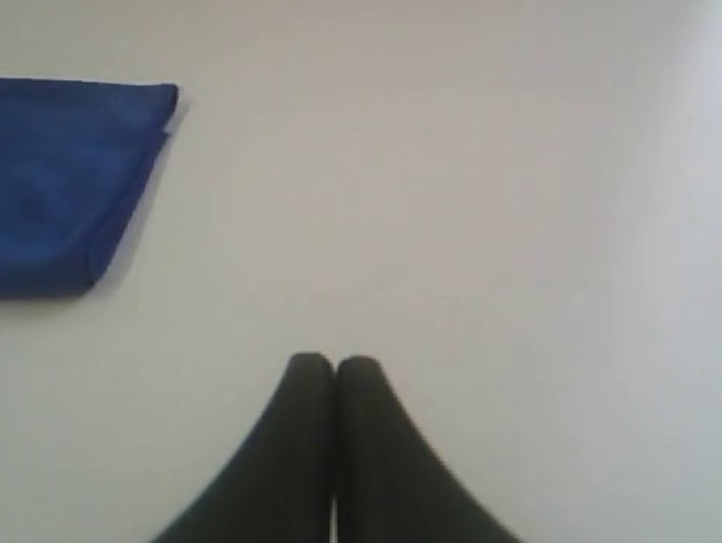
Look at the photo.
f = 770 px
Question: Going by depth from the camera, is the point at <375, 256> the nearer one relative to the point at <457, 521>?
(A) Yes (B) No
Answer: B

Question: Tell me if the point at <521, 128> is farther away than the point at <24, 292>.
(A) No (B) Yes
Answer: B

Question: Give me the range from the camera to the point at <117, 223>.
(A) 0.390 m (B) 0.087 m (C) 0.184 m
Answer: A

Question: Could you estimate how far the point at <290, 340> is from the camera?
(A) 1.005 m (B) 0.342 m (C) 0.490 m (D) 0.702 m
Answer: B

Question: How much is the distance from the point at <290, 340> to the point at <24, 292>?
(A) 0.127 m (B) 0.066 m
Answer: A

